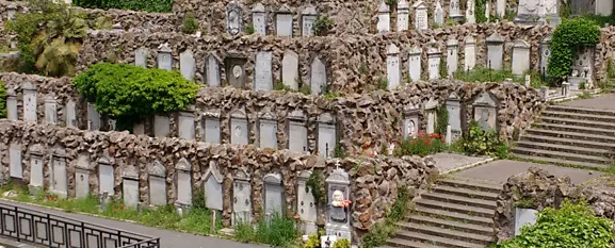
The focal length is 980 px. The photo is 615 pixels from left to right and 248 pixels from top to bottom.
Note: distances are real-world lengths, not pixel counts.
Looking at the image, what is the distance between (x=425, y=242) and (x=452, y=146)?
5456mm

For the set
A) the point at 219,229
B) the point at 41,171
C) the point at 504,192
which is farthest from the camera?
the point at 41,171

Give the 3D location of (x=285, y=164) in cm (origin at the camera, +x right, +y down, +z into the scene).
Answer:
(-44, 82, 1997)

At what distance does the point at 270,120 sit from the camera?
23.6 meters

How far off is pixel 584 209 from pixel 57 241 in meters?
10.3

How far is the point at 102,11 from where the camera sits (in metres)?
31.2

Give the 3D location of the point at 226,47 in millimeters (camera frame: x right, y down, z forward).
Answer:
(-2104, -2007, 25756)

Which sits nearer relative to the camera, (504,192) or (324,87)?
(504,192)

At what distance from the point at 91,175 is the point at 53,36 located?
734 centimetres

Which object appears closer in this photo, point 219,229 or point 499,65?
point 219,229

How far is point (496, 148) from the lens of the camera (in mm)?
23167

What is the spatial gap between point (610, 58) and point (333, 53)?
8452 millimetres

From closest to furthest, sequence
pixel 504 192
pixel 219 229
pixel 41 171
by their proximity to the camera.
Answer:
1. pixel 504 192
2. pixel 219 229
3. pixel 41 171

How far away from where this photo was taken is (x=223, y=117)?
24.4m

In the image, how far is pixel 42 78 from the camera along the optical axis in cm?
2748

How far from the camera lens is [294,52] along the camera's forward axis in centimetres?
2482

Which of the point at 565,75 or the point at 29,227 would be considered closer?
the point at 29,227

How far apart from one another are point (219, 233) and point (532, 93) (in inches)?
346

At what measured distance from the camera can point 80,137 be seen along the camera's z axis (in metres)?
23.1

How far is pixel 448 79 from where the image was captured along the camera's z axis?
26.3 metres

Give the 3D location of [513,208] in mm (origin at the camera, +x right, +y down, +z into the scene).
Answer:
(3598, 1472, 17078)

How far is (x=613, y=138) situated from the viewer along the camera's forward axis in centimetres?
2230

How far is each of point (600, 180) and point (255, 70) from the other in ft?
31.0
